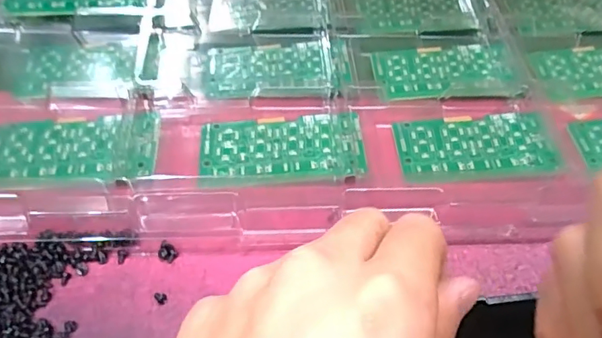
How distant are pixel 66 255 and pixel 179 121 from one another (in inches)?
3.93

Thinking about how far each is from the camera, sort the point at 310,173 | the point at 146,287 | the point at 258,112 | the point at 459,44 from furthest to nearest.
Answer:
the point at 459,44
the point at 258,112
the point at 310,173
the point at 146,287

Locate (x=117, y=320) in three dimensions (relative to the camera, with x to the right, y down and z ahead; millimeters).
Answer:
(-86, 71, 240)

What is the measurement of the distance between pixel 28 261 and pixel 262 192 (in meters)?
0.119

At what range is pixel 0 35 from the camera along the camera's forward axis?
1.096 ft

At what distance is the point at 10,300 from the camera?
23.8cm

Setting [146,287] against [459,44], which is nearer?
[146,287]

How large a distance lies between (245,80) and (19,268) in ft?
0.556

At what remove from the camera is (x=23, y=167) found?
28.1 centimetres

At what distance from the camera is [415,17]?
1.267 ft

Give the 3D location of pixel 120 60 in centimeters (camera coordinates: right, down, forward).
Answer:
(-11.6, -6.9, 33.3)

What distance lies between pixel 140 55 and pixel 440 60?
0.201 m

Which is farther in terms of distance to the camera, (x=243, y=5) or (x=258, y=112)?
(x=243, y=5)

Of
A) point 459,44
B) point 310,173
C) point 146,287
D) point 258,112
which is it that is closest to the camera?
point 146,287

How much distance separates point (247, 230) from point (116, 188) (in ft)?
0.230

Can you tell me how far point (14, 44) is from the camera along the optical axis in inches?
13.22

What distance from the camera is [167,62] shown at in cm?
33.4

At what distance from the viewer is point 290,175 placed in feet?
0.938

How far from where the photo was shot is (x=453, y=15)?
1.266ft

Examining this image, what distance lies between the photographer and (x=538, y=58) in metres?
0.369

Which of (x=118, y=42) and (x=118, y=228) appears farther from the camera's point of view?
(x=118, y=42)

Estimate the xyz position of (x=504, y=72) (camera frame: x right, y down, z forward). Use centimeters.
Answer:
(13.7, -6.5, 34.5)
